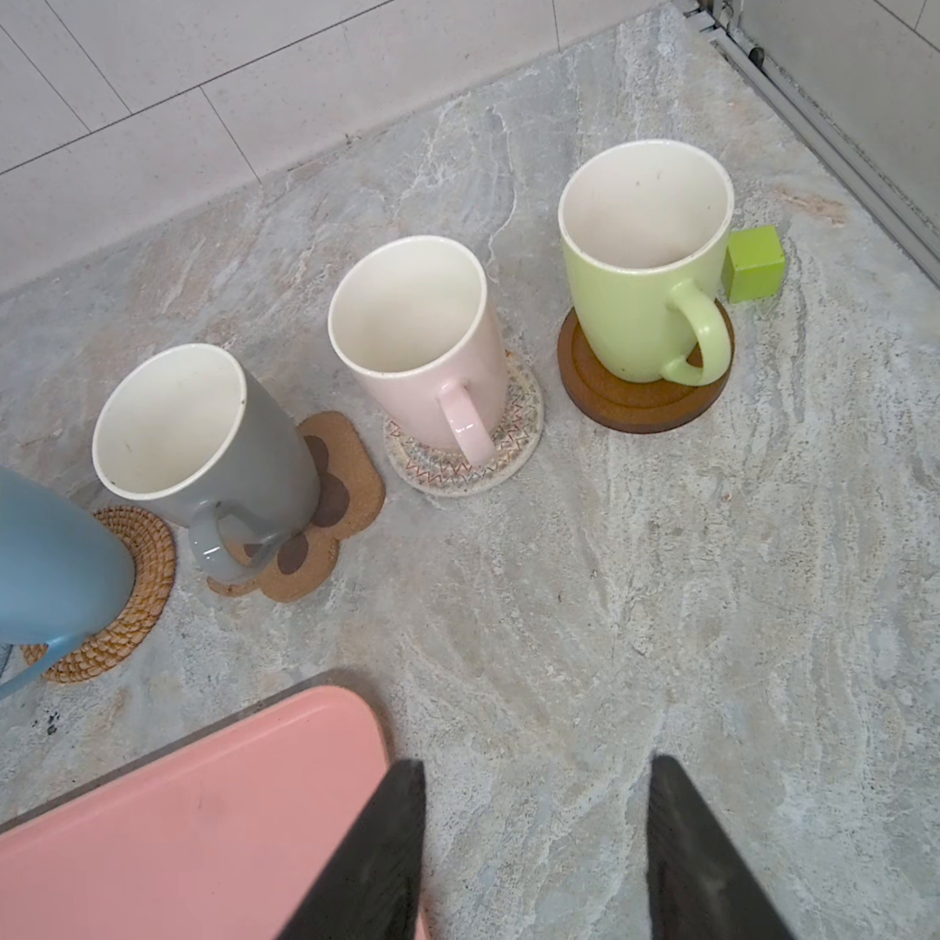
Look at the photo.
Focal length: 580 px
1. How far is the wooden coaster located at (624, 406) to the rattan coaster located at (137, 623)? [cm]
About 32.4 centimetres.
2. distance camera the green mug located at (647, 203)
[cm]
About 31.9 centimetres.
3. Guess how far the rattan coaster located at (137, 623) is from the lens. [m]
About 0.362 metres.
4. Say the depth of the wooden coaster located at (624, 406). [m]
About 0.354 metres.
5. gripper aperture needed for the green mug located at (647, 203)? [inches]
About 2.9 inches.
